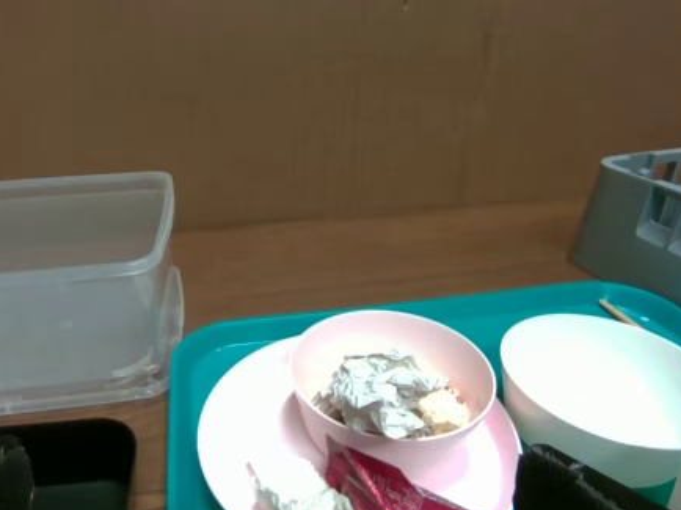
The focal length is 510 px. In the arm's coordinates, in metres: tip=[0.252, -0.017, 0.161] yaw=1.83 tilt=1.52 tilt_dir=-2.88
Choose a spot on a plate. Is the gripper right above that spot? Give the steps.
Plate: at (250, 429)
Going straight down, the gripper lands: below the image
Offset right in the image ≈ -0.018 m
Offset up in the image ≈ 0.170 m
Image right, in the arm's axes = (cos(yaw), sin(yaw)) = (cos(1.83), sin(1.83)) = (-0.256, 0.967)
Image up, in the arm's axes = (-sin(yaw), cos(yaw)) = (-0.967, -0.256)
Move = offset right * image right + offset up * image up = -0.018 * (-0.256, 0.967) + 0.170 * (-0.967, -0.256) = (-0.160, -0.061) m
Target = tip + move = (0.252, -0.017) + (-0.160, -0.061) = (0.092, -0.078) m
Distance to move = sqrt((-0.160)^2 + (-0.061)^2) = 0.171 m
Lined up (within 0.02 m)? 0.171 >= 0.02, so no
